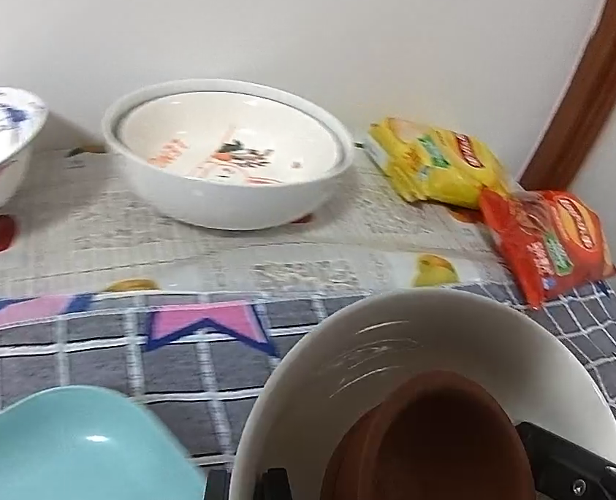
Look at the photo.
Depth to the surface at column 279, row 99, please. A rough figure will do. Roughly 17 inches
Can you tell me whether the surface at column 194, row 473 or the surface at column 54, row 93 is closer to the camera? The surface at column 194, row 473
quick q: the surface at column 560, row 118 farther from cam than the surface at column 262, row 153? Yes
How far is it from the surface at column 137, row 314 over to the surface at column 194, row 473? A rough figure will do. Roughly 5 inches
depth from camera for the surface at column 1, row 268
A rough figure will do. Roughly 10 inches
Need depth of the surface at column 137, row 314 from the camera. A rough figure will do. Roughly 10 inches
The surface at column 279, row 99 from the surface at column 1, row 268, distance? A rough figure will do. Roughly 11 inches
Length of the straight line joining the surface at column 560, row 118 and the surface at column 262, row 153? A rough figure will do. Roughly 19 inches
